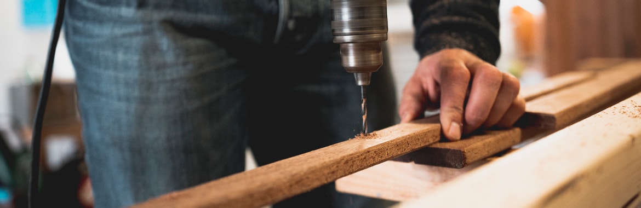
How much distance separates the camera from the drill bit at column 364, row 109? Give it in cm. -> 60.8 cm, roughly.
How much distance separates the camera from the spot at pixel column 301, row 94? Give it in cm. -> 86.2 cm, roughly.
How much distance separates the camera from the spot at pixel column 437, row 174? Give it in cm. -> 62.8 cm, roughly.
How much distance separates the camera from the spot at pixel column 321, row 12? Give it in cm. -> 80.3 cm, roughly.
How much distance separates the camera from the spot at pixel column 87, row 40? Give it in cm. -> 75.4 cm, roughly.
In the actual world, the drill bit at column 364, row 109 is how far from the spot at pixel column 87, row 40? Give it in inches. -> About 13.2 in.
